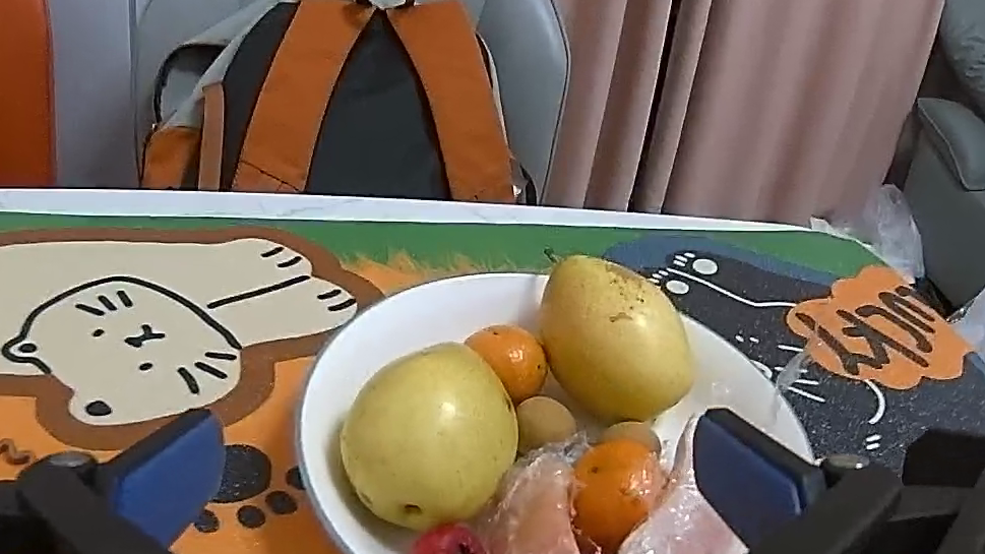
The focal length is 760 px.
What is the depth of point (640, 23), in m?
1.552
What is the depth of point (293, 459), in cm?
30.0
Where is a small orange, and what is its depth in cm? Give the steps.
Pixel: (522, 355)
Edge pixels: (490, 326), (540, 389)
Apparent size = √((540 − 490)² + (389 − 326)²) = 80 px
Physical size ≈ 3.5 cm
Distance from the camera = focal length × physical size ÷ apparent size = 760 × 3.5 ÷ 80 = 33.2 cm
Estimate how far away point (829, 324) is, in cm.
43.7
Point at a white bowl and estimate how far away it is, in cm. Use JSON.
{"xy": [416, 318], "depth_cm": 33.7}
